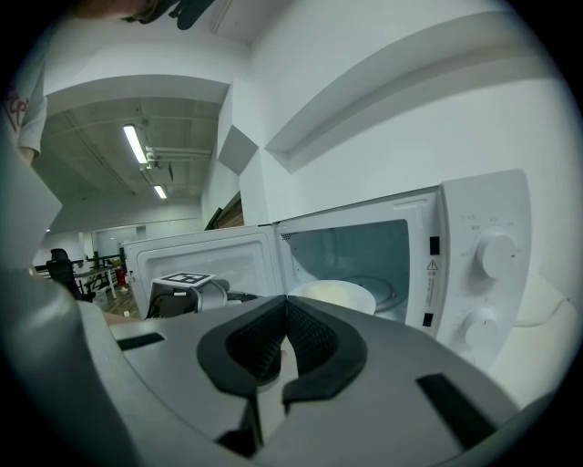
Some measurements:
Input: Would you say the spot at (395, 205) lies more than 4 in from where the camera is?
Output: yes
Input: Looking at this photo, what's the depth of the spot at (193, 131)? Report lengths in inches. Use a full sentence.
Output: The camera is separated from the spot at (193, 131) by 81.2 in.
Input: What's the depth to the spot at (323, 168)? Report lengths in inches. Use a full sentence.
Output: The range from the camera to the spot at (323, 168) is 24.6 in.
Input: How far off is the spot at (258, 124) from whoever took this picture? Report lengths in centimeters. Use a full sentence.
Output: The camera sees the spot at (258, 124) at a depth of 71.2 cm.
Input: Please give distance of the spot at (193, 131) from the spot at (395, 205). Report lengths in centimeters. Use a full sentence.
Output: Measured in 3D, the distance from the spot at (193, 131) to the spot at (395, 205) is 340.2 cm.
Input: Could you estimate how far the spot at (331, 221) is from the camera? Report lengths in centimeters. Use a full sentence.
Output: The spot at (331, 221) is at a depth of 23.3 cm.
